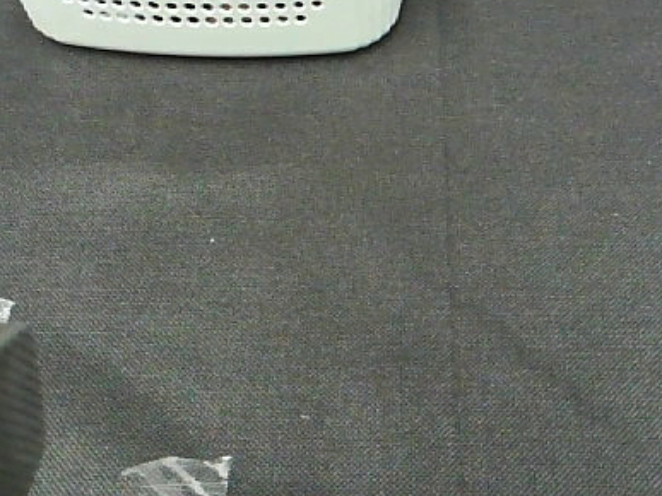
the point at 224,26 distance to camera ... 47.4 cm
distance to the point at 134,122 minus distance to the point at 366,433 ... 10.7 cm
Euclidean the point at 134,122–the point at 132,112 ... 0.8 cm
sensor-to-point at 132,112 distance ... 48.3 cm
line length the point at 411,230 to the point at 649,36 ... 20.4 cm
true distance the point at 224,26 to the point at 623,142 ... 23.2 cm
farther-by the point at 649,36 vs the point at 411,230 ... 6.7 cm
